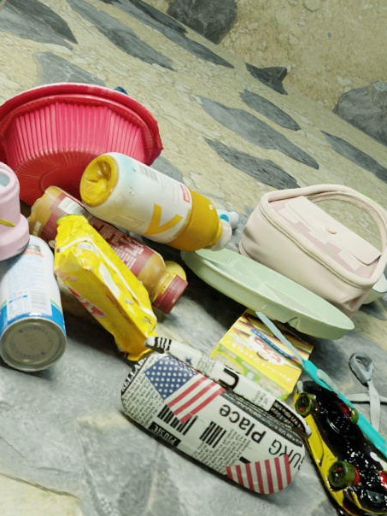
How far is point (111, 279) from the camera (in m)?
0.696
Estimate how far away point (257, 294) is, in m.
0.923
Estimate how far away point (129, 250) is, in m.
0.783
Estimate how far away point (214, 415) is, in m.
0.617
